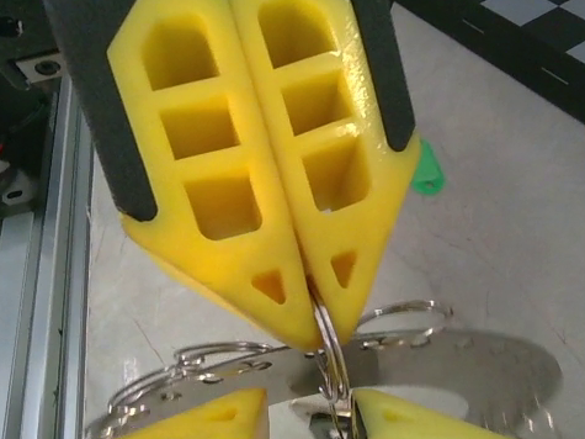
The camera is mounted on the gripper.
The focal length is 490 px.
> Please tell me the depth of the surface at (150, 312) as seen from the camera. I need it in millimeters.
283
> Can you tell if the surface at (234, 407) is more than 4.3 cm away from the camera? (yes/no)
yes
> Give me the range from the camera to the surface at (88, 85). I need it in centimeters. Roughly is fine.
7
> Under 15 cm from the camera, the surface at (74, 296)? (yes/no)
no
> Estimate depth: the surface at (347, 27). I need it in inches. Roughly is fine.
3
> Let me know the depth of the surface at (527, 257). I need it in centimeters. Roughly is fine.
28
